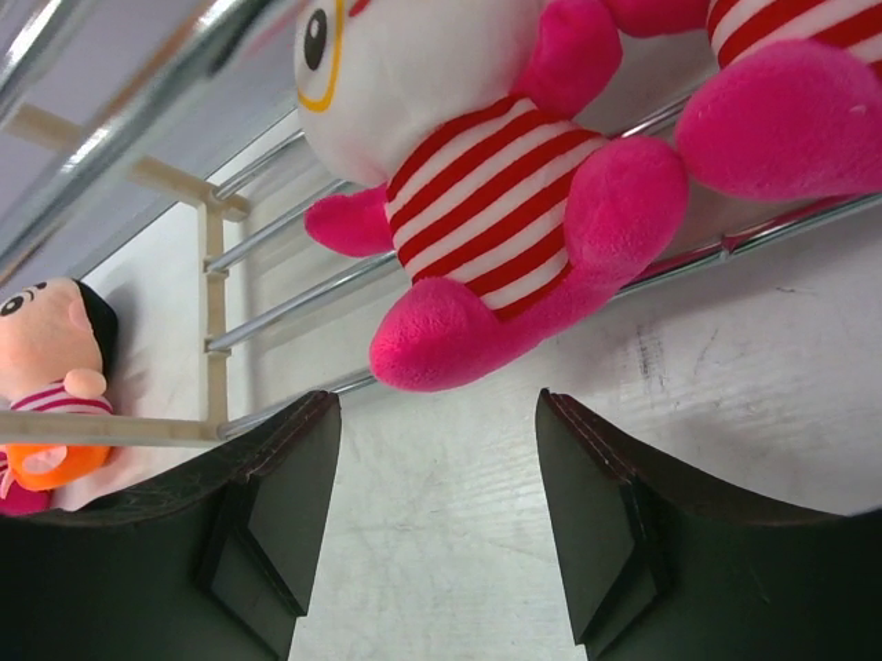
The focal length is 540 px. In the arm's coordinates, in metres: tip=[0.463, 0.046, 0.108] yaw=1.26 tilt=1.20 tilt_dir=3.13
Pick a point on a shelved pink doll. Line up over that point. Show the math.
Shelved pink doll: pixel (518, 216)
Spot straight below the gripper: (577, 418)
Error right in the picture ≈ 0.017 m (measured parallel to the ground, though from here the point appears left of the landing spot)
Error up in the picture ≈ 0.058 m
Picture right, in the arm's axes = (cos(yaw), sin(yaw)) = (cos(1.26), sin(1.26)) = (0.306, 0.952)
Picture up, in the arm's axes = (-sin(yaw), cos(yaw)) = (-0.952, 0.306)
Move = error right × picture right + error up × picture up = 0.017 × (0.306, 0.952) + 0.058 × (-0.952, 0.306) = (-0.050, 0.034) m
New position = tip + move = (0.463, 0.046) + (-0.050, 0.034) = (0.413, 0.080) m
Distance to move = √((-0.050)² + 0.034²) = 0.060 m
Already lined up (within 0.02 m)? 0.060 ≥ 0.02, so no
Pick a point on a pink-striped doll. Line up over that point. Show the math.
Pink-striped doll: pixel (782, 127)
Spot straight below the gripper: (577, 418)
Error right in the picture ≈ 0.089 m
Error up in the picture ≈ 0.056 m
Picture right, in the arm's axes = (cos(yaw), sin(yaw)) = (cos(1.26), sin(1.26)) = (0.306, 0.952)
Picture up, in the arm's axes = (-sin(yaw), cos(yaw)) = (-0.952, 0.306)
Move = error right × picture right + error up × picture up = 0.089 × (0.306, 0.952) + 0.056 × (-0.952, 0.306) = (-0.026, 0.102) m
New position = tip + move = (0.463, 0.046) + (-0.026, 0.102) = (0.437, 0.148) m
Distance to move = √((-0.026)² + 0.102²) = 0.105 m
Already lined up (within 0.02 m)? 0.105 ≥ 0.02, so no
